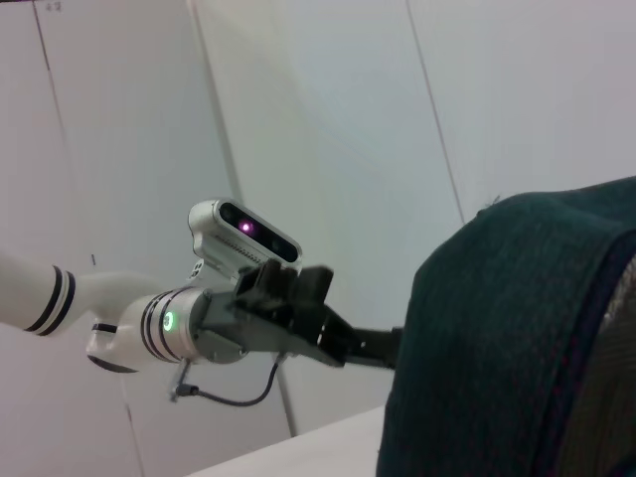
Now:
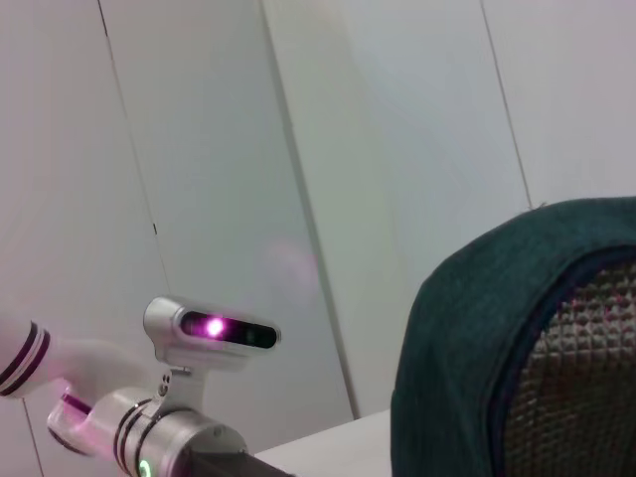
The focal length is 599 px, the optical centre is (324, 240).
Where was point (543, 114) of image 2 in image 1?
[476, 143]
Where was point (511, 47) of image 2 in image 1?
[447, 85]
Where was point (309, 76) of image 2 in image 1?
[254, 110]
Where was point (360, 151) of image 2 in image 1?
[304, 180]
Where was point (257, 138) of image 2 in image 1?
[200, 169]
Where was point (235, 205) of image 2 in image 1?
[176, 233]
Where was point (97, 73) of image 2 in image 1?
[39, 101]
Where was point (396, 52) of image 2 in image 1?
[341, 88]
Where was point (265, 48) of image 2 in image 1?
[209, 84]
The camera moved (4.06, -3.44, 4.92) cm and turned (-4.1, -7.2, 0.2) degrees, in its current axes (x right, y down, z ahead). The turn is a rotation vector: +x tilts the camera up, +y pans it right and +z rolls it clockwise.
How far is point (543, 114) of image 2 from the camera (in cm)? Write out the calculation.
In image 1: (476, 143)
Lens distortion: small
Without the rotation = (476, 143) rotated by (4.1, 7.2, -0.2) degrees = (562, 93)
Shift in y = 93 - 114 = -21 px
Pixels from centre = 93 - 240 = -147 px
Depth = (focal length * move down - pixels from centre * move ahead) / shift = (599 * (-3.44) - (-147) * 4.92) / (-21) = (-2060.56 - (-723.24)) / (-21) = -1337.32 / (-21) = 63.7 cm
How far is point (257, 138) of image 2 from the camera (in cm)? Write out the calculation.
In image 1: (200, 169)
Lens distortion: small
Without the rotation = (200, 169) rotated by (4.1, 7.2, -0.2) degrees = (276, 127)
Shift in x = 276 - 257 = 19 px
Pixels from centre = 276 - 324 = -48 px
Depth = (focal length * move right - pixels from centre * move ahead) / shift = (599 * 4.06 - (-48) * 4.92) / 19 = (2431.94 - (-236.16)) / 19 = 2668.1 / 19 = 140.4 cm
